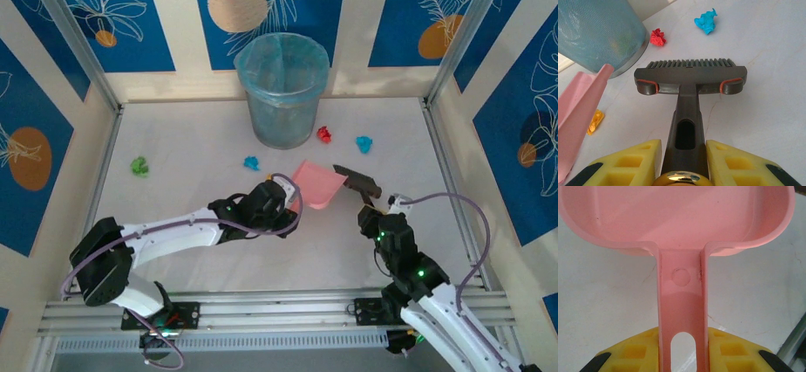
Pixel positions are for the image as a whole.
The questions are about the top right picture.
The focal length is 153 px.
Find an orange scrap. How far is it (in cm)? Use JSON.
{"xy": [595, 121], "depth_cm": 35.1}
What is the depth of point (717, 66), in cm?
18.6
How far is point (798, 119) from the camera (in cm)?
18.7
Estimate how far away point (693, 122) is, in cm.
10.2
